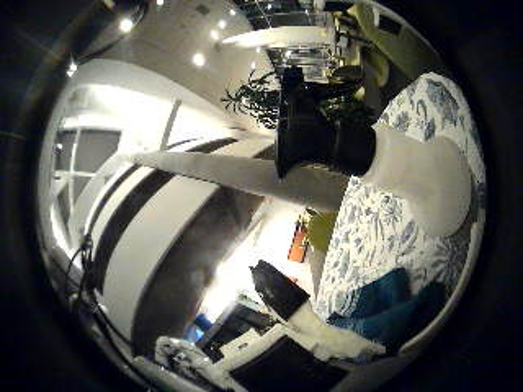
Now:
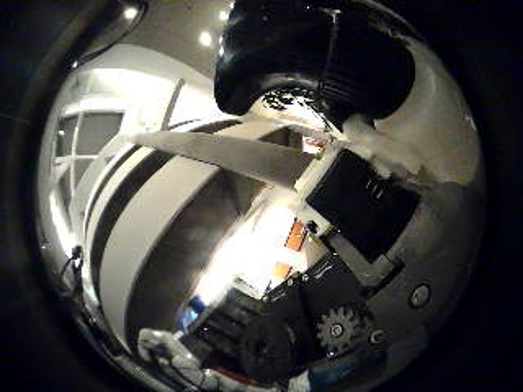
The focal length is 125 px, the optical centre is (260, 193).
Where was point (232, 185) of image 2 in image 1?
[233, 202]
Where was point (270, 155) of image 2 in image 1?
[268, 171]
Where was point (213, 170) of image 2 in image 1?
[213, 188]
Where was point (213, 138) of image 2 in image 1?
[211, 156]
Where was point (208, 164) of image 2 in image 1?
[208, 182]
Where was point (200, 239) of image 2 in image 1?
[203, 255]
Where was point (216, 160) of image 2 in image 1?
[216, 178]
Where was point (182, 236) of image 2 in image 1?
[186, 252]
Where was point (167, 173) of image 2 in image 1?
[169, 192]
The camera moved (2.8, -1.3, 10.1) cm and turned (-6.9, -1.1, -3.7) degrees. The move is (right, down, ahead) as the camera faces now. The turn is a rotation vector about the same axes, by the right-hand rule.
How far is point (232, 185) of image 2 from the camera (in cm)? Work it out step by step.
In image 1: (233, 202)
Lens distortion: small
Corrected for the turn = (233, 202) rotated by (6.9, 1.1, 3.7) degrees = (235, 185)
Parallax in x = 235 - 232 = 3 px, too small to triangulate
Depth by eye ~ 245.8 cm
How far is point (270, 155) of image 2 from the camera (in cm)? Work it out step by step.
In image 1: (268, 171)
Lens distortion: small
Corrected for the turn = (268, 171) rotated by (6.9, 1.1, 3.7) degrees = (273, 156)
Parallax in x = 273 - 270 = 3 px, too small to triangulate
Depth by eye ~ 171.3 cm
